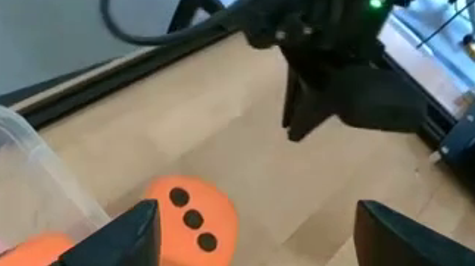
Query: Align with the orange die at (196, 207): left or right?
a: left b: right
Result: a
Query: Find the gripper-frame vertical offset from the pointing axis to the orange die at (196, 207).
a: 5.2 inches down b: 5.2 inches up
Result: a
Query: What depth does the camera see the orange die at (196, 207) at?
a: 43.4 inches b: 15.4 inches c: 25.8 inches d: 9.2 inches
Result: b
